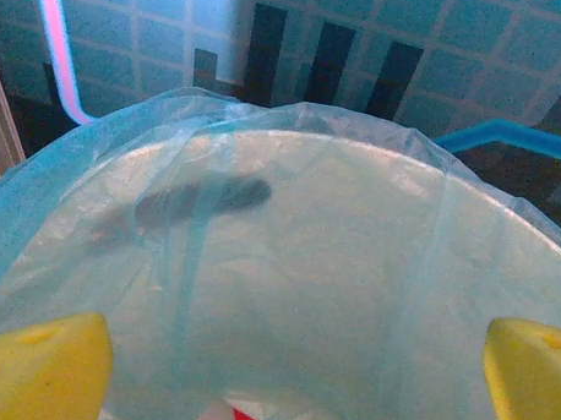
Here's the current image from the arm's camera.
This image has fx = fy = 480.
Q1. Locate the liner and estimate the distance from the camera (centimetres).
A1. <301, 229>, 24 centimetres

